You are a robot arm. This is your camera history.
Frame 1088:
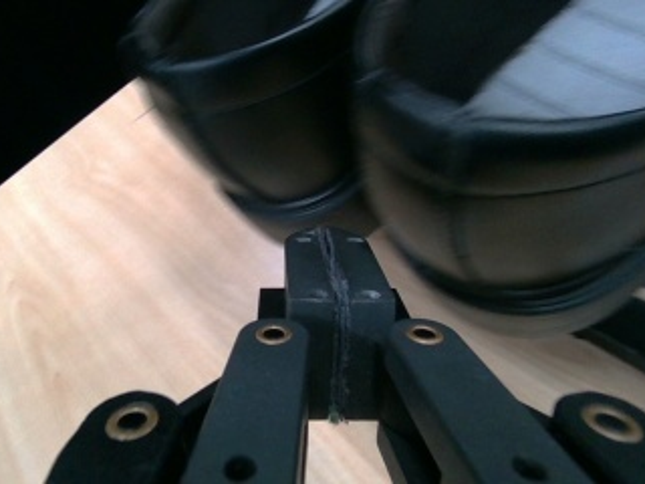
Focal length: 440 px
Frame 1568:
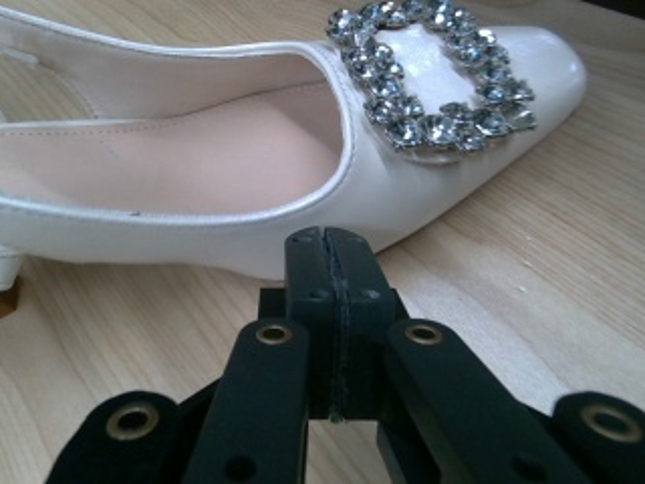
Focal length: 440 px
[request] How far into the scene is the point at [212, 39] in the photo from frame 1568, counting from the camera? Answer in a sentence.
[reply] The camera is 197 mm from the point at [212, 39] in the photo from frame 1568.
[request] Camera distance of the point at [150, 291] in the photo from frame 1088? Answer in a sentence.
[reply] It's 314 mm away.
